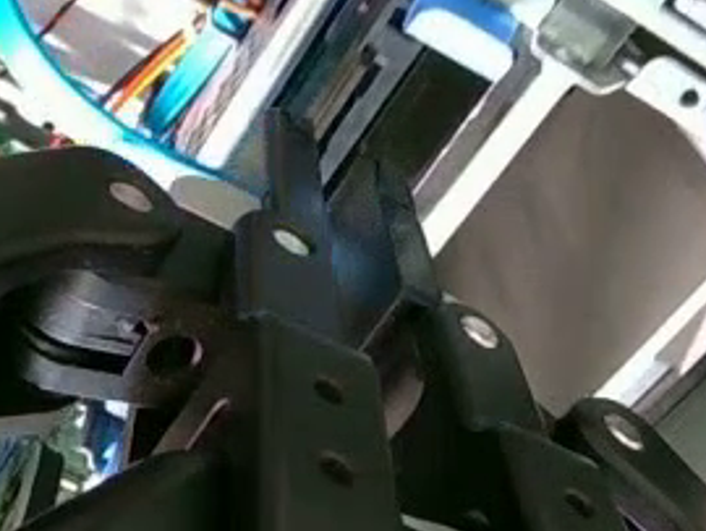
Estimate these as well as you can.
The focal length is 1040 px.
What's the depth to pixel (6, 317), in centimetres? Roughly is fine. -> The depth is 11 cm.
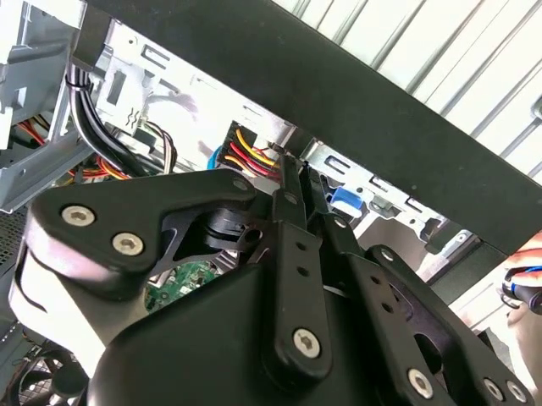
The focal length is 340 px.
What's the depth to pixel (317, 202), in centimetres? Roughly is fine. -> The depth is 14 cm.
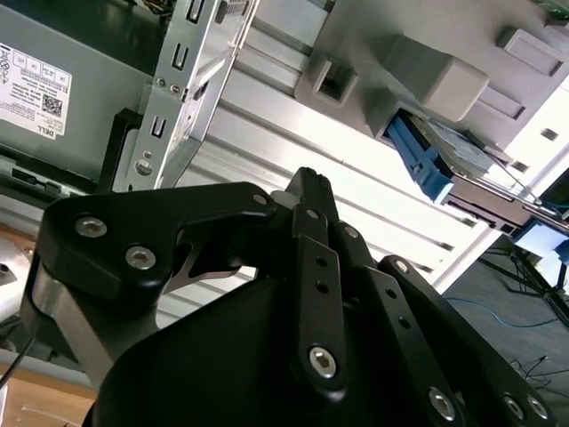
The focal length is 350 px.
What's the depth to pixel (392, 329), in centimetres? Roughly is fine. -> The depth is 8 cm.
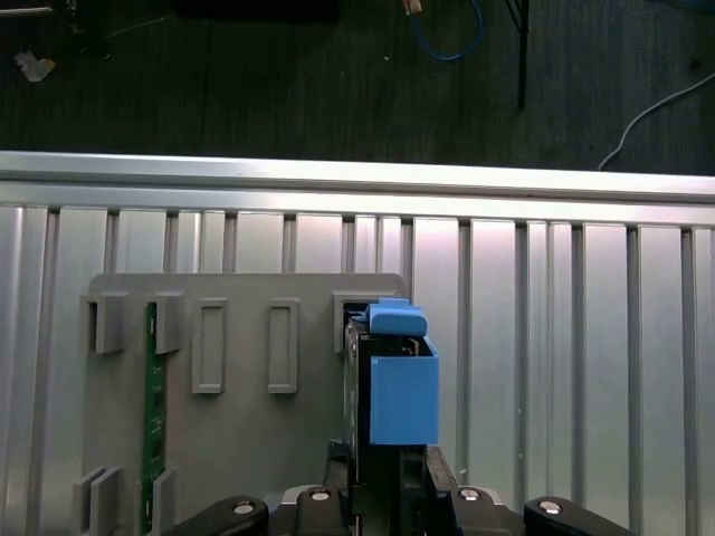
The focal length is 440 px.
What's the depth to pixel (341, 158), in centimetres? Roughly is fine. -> The depth is 113 cm.
